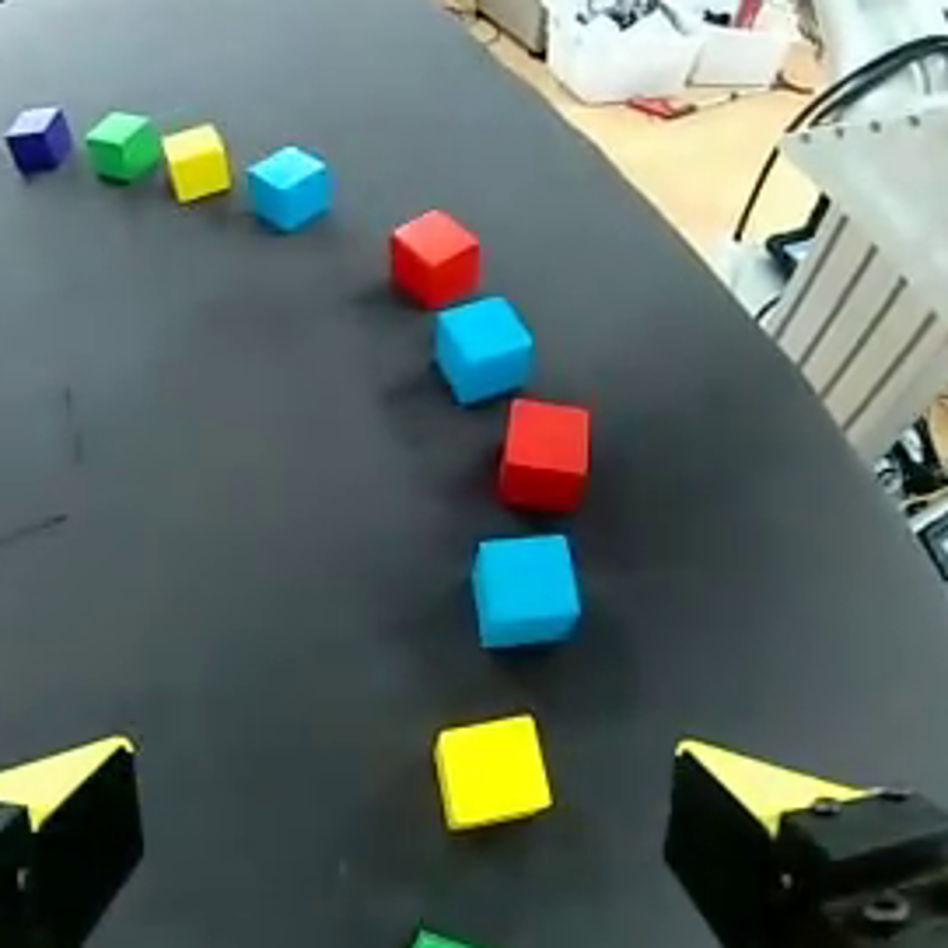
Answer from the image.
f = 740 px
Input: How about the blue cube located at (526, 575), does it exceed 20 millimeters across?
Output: Yes.
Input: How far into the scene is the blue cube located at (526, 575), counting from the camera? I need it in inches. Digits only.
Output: 9.7
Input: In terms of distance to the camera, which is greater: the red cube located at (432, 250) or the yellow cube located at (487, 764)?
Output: red cube
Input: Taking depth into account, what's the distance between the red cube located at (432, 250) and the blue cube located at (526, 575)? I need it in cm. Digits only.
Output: 16.0
